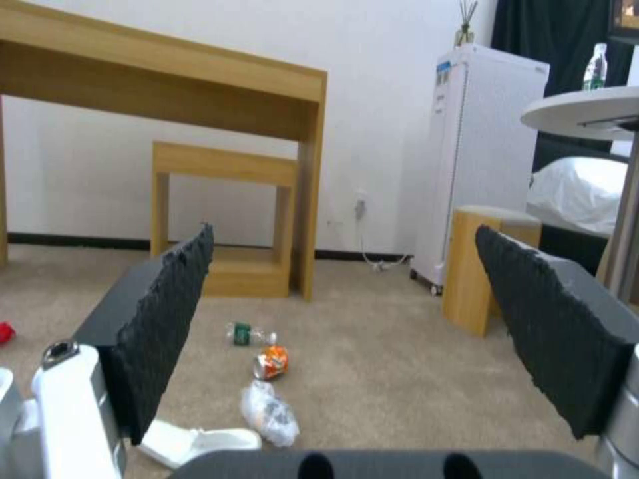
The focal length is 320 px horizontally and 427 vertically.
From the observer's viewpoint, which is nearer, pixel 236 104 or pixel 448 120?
pixel 236 104

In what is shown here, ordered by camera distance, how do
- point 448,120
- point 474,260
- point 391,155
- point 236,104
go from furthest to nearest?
point 391,155 > point 448,120 > point 236,104 > point 474,260

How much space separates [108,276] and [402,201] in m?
1.804

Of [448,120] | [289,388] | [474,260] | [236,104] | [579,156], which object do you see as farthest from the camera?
[579,156]

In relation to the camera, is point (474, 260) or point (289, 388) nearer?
point (289, 388)

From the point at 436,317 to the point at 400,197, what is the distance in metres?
0.918

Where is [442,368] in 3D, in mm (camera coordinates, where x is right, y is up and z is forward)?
(430, -347, 1136)

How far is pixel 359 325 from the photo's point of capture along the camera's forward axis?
1.343m

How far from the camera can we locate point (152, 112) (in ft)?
5.029

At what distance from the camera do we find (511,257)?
0.107 metres

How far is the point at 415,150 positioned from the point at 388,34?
614mm

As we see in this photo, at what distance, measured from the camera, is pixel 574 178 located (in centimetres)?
219.5

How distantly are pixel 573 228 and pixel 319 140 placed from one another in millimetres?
1854

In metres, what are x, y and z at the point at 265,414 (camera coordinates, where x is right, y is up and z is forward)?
(-0.128, -0.302, 0.730)

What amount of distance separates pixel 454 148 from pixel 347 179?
710 mm

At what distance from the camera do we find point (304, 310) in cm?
140.1

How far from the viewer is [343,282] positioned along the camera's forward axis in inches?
71.69

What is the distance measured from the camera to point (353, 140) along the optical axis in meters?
2.153

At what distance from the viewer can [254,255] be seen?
1674 millimetres

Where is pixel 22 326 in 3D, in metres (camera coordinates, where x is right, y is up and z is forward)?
(-0.951, -0.211, 1.009)

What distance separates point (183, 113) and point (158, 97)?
0.389 ft

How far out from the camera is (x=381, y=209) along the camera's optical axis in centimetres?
227.1

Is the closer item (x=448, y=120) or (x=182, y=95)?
(x=182, y=95)
